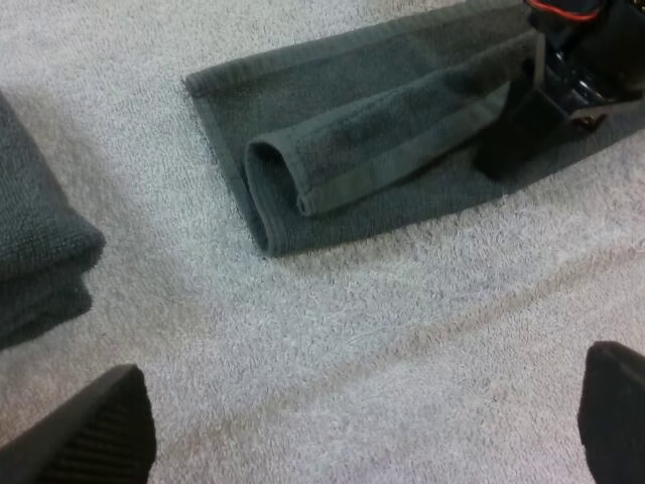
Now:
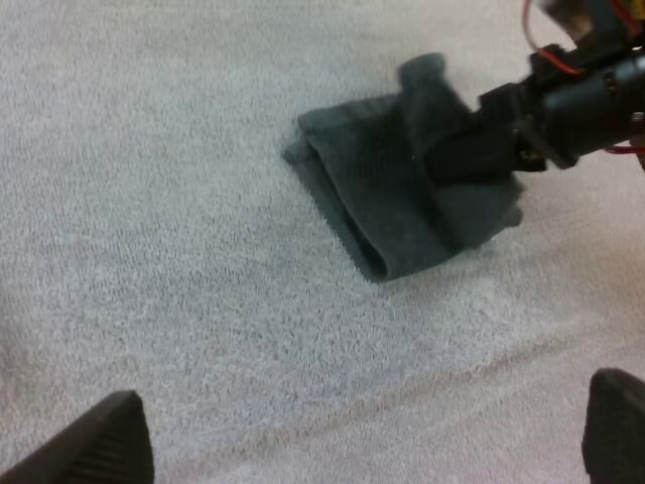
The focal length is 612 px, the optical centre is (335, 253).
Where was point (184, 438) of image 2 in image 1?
[338, 343]
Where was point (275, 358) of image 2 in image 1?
[415, 259]
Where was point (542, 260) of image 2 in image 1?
out of view
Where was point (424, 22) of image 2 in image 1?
out of view
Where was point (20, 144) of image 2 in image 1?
[142, 89]
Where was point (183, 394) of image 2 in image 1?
[331, 304]
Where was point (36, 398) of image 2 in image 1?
[200, 321]
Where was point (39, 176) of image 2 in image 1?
[165, 117]
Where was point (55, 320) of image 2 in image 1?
[203, 248]
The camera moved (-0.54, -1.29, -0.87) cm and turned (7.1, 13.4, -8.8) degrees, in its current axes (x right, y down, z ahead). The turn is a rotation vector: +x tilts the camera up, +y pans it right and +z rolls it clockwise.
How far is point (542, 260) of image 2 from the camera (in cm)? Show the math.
Same point in image 1: out of view, so can't triangulate
Estimated depth ≈ 48.9 cm
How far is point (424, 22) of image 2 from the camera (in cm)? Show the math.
Same point in image 1: out of view, so can't triangulate
Estimated depth ≈ 53.8 cm
